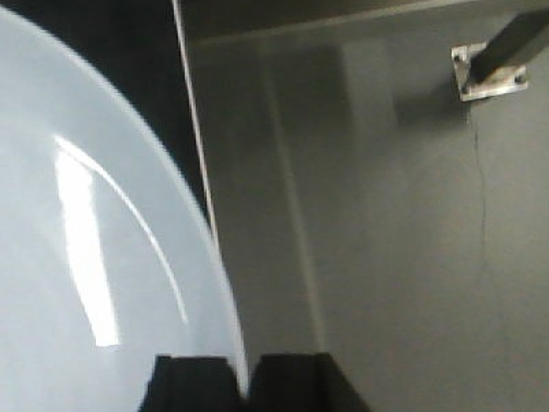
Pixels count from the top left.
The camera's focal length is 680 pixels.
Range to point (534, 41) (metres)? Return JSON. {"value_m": 0.809}
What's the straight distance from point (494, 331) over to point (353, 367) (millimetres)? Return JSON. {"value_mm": 212}
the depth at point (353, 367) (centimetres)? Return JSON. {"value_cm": 100.5}
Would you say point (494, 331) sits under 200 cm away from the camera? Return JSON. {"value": true}
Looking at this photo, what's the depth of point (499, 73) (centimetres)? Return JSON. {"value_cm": 93.6}
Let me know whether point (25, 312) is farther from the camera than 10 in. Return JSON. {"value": false}
